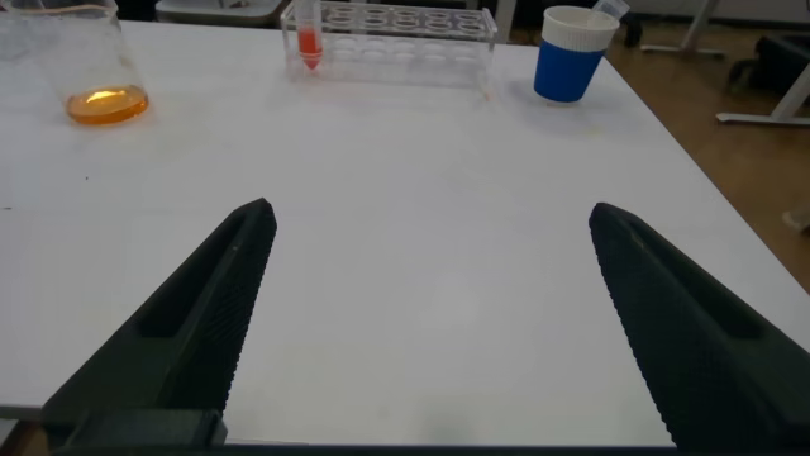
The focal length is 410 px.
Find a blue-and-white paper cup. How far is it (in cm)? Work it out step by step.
Position in the image: (577, 27)
Edges: (539, 50), (600, 59)
Apparent span = sqrt((600 - 539)^2 + (59 - 50)^2) = 62 px
Physical span ≈ 6.6 cm
Depth = focal length * physical span / apparent span = 410 * 6.6 / 62 = 43.6 cm
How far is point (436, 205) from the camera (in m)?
0.348
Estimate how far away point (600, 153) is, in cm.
41.6
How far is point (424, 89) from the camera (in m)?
0.503
